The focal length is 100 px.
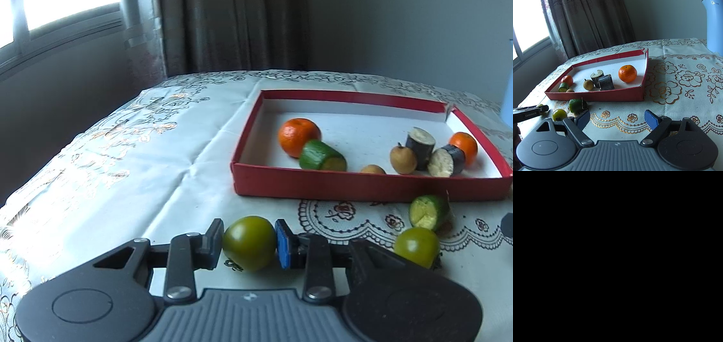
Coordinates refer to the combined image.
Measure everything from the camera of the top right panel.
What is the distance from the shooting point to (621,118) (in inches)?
6.75

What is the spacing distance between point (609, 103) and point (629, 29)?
47.66 inches

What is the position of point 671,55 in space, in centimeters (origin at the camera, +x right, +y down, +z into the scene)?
(18.1, -10.3, 30.7)

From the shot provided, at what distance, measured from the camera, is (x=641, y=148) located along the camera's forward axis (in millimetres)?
51

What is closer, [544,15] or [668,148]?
[668,148]

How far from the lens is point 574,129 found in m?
0.070

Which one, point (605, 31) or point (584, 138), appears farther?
point (605, 31)

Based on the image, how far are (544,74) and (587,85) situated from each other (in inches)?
33.36

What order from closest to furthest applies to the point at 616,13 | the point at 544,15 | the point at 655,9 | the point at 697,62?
the point at 697,62 → the point at 544,15 → the point at 655,9 → the point at 616,13

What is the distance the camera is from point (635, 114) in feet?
0.556

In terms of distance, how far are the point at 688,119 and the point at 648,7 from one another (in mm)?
1172

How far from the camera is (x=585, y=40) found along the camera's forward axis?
2.716 feet

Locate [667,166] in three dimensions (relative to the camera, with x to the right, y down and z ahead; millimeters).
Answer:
(24, 39, 34)

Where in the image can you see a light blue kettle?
(716,25)

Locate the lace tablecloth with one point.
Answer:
(680,91)

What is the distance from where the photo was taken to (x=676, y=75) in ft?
0.714

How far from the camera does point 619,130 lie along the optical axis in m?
0.153

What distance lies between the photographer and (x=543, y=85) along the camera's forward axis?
0.462 meters

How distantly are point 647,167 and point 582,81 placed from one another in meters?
0.318
